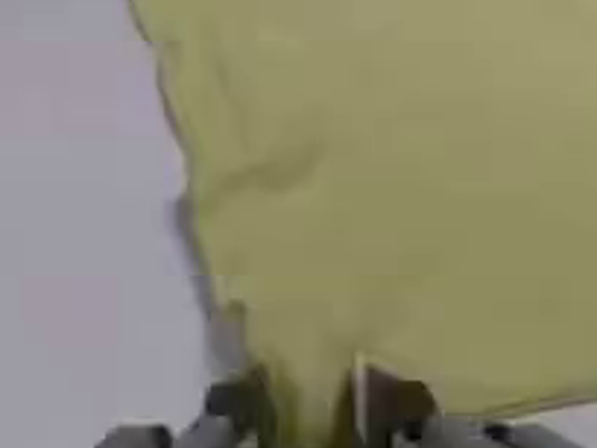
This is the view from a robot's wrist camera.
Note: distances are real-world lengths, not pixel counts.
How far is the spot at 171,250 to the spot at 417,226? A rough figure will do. about 7 cm
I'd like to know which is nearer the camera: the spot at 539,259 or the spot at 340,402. the spot at 340,402
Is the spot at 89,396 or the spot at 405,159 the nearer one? the spot at 89,396
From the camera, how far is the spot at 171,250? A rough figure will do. about 29 cm
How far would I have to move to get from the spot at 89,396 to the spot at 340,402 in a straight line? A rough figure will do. about 6 cm
